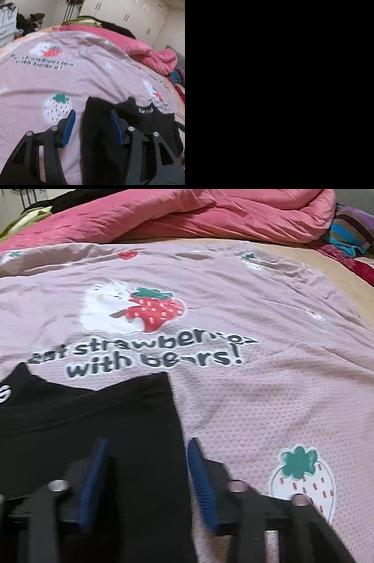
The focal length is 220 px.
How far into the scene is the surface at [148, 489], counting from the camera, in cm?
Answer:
About 11.5 centimeters.
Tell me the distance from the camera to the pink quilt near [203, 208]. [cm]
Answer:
About 62.8 centimeters.
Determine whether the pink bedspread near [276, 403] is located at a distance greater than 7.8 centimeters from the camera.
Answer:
Yep.
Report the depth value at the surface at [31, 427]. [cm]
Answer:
About 13.9 centimeters.
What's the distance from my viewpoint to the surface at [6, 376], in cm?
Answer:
About 19.1 centimeters.
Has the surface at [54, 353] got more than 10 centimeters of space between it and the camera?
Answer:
Yep.
